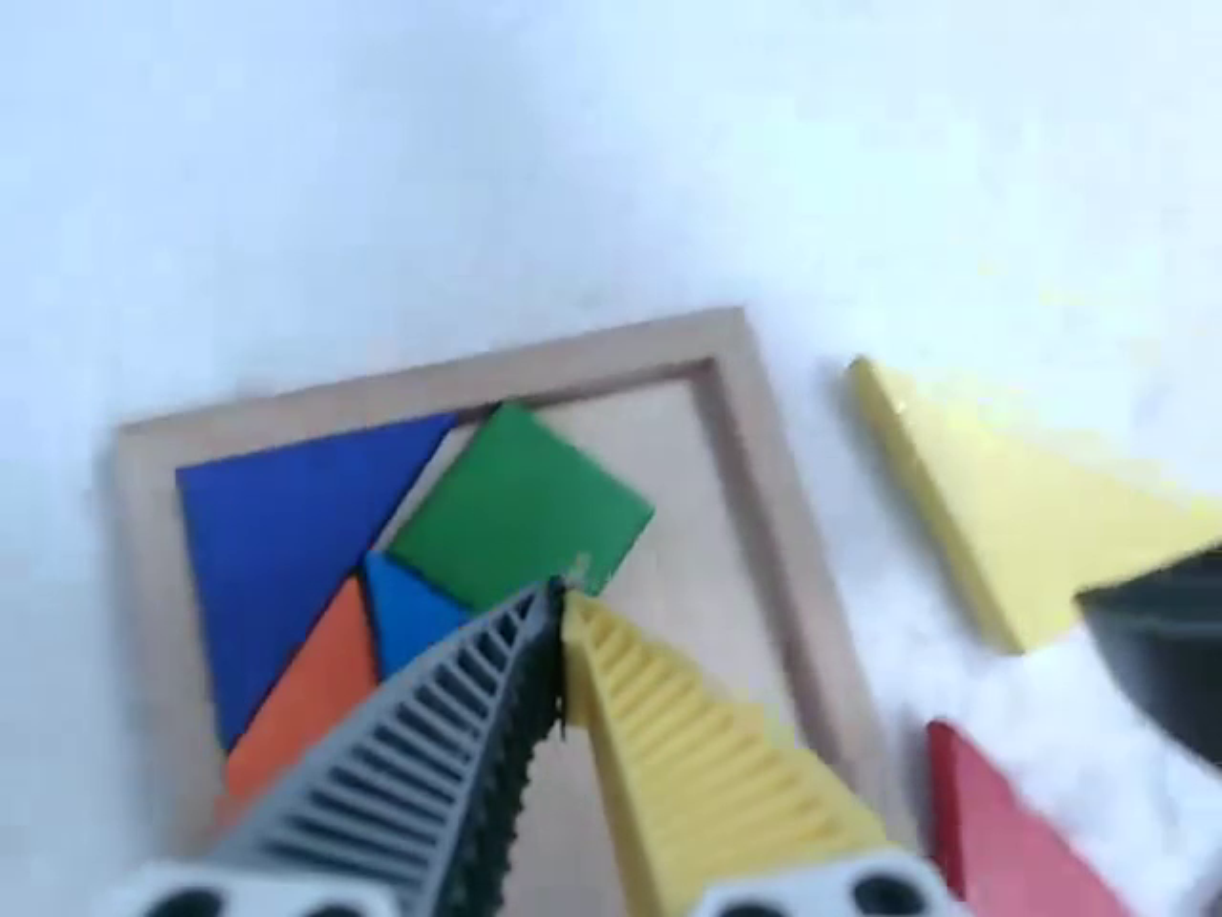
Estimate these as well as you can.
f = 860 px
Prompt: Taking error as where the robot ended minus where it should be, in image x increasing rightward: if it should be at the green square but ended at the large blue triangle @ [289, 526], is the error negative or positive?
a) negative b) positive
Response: a

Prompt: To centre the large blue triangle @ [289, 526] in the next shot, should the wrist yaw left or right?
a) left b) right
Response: a

